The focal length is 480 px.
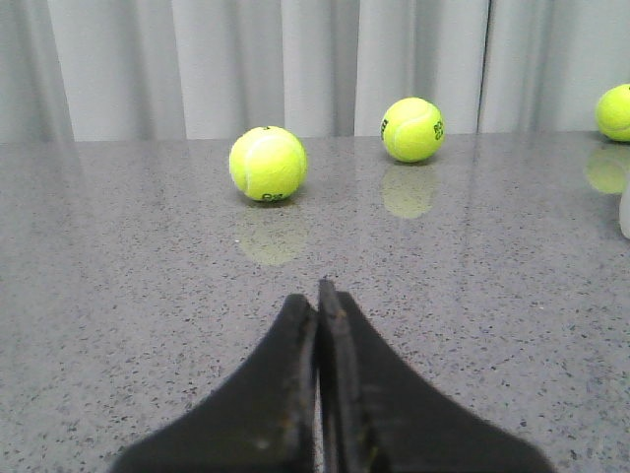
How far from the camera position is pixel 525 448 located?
6.0 centimetres

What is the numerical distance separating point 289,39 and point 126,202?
293 millimetres

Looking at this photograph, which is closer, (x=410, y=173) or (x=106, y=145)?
(x=410, y=173)

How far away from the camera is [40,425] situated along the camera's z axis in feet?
0.693

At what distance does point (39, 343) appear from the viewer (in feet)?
0.871

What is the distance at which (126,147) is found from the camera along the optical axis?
0.656 m

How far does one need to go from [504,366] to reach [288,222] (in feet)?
0.696

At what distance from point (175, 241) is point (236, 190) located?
0.112m

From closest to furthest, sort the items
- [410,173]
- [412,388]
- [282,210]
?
[412,388], [282,210], [410,173]

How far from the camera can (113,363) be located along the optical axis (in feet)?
0.810

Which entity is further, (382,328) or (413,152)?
(413,152)

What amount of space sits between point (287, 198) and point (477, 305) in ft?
0.724

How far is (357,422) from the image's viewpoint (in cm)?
7.2

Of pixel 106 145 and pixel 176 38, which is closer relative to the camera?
pixel 176 38

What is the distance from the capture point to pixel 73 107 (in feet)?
2.182

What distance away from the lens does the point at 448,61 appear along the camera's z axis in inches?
24.75

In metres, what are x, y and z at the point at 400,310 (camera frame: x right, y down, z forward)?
(0.048, 0.054, 0.273)

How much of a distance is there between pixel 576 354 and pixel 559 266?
87mm

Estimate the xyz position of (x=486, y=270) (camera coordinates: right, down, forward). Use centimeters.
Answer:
(10.9, 3.6, 30.9)

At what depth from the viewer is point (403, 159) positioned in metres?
0.528

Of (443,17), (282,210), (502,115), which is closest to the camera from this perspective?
(282,210)

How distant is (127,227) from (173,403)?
0.223 meters

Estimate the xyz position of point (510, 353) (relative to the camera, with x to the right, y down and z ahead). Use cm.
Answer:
(9.5, 6.7, 23.6)
